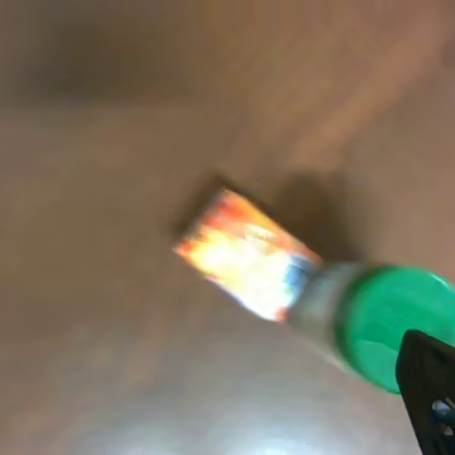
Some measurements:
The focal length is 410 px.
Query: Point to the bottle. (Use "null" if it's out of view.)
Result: (387, 321)
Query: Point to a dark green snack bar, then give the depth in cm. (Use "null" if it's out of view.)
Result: null
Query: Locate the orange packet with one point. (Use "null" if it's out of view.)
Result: (242, 253)
